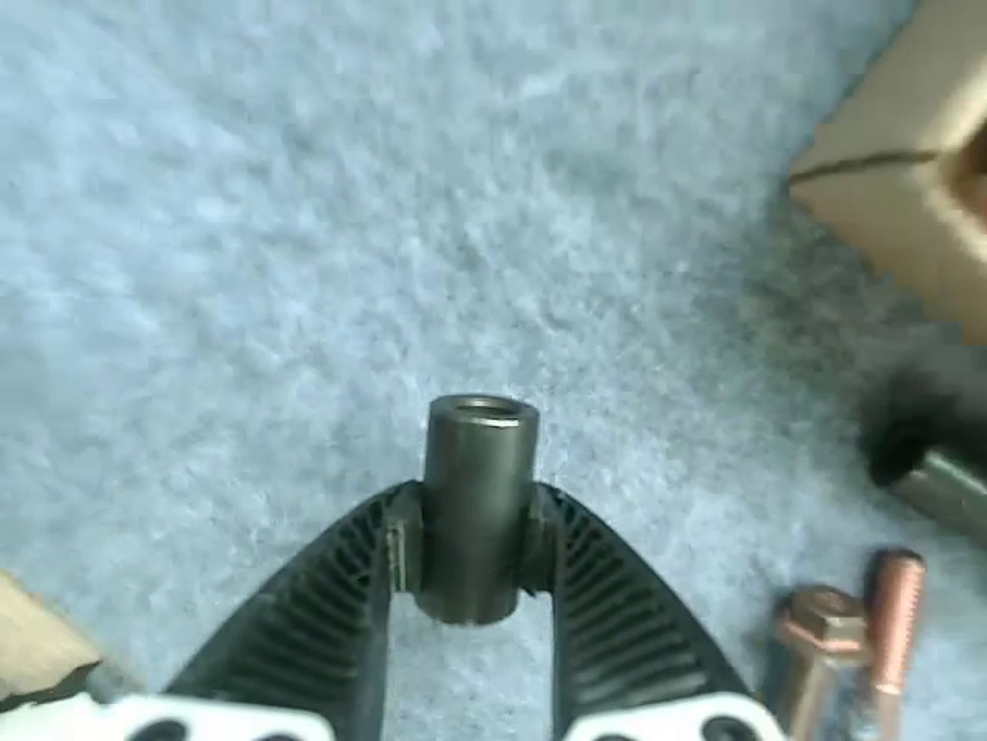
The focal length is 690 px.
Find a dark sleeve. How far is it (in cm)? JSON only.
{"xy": [480, 494], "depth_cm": 10.8}
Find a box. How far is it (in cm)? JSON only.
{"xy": [902, 179], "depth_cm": 9.1}
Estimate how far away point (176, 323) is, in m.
0.148
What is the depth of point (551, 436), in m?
0.151
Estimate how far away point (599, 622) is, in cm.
9.0
